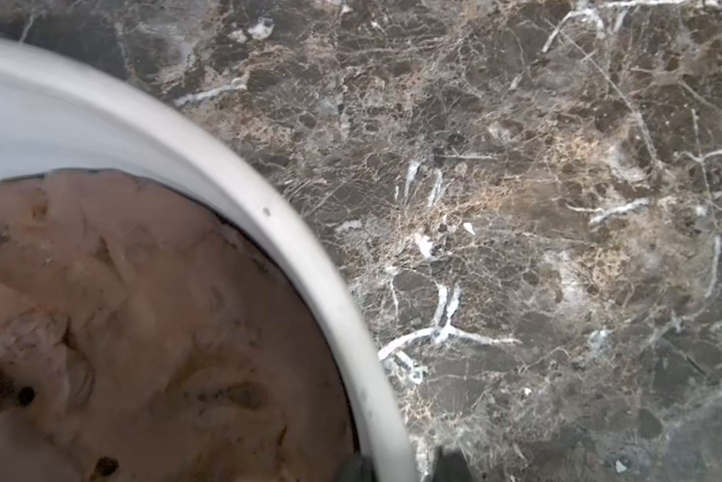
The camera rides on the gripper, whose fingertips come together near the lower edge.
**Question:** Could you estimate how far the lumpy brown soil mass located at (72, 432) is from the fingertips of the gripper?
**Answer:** roughly 4 inches

